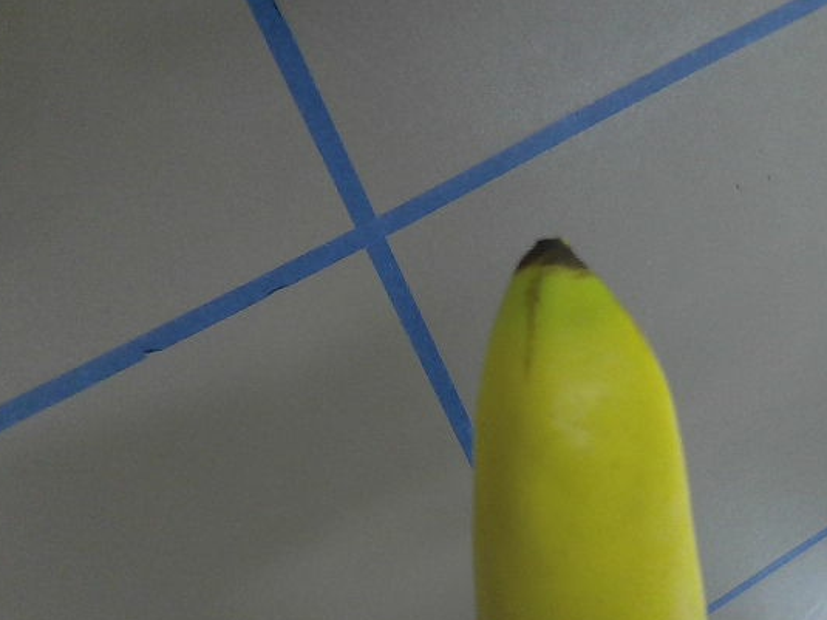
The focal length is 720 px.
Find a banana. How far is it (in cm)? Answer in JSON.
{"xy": [589, 596], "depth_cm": 12.0}
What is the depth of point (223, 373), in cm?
30.9
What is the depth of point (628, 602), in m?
0.120
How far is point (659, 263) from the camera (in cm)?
37.9
